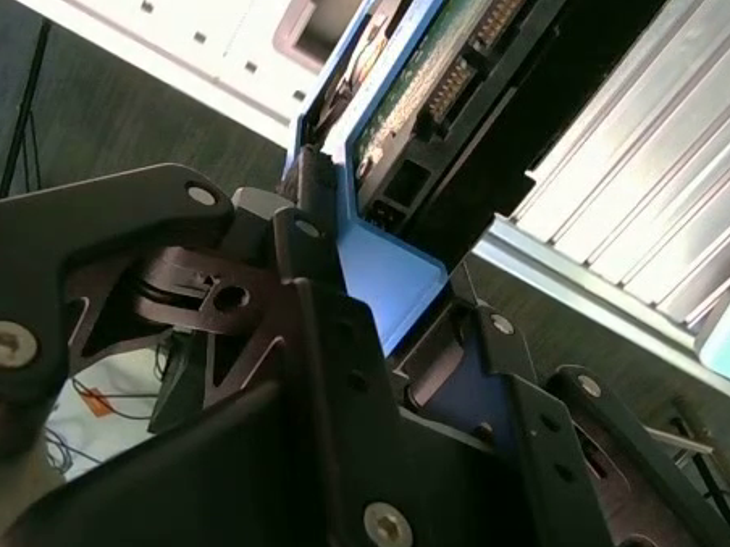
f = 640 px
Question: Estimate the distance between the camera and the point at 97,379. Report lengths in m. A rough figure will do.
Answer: around 1.48 metres

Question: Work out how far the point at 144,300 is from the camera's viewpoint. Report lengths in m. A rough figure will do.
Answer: around 0.10 metres

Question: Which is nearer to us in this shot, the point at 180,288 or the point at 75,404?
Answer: the point at 180,288

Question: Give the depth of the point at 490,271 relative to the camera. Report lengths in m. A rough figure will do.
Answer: around 1.51 metres

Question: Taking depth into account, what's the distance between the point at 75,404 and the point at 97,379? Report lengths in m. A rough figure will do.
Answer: around 0.10 metres

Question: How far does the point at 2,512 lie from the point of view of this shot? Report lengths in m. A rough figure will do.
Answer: around 0.06 metres

